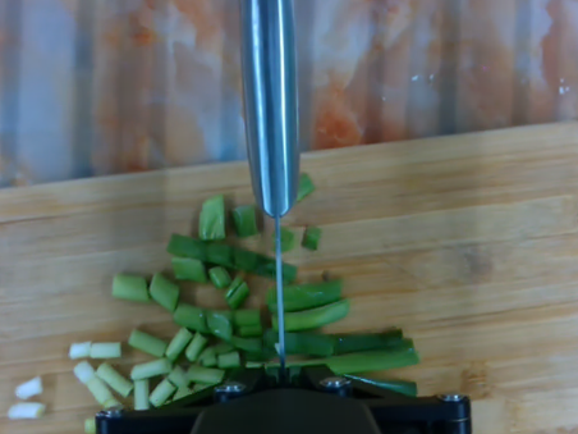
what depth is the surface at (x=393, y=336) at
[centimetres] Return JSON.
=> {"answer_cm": 30.2}
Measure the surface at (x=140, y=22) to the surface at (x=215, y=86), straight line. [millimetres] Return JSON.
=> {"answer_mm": 54}
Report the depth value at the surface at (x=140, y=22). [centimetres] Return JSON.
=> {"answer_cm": 32.0}
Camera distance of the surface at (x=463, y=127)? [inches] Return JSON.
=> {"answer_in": 12.6}
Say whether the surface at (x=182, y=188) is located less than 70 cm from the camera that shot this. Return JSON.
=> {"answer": true}
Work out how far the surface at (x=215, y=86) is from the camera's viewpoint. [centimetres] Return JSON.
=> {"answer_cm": 32.1}
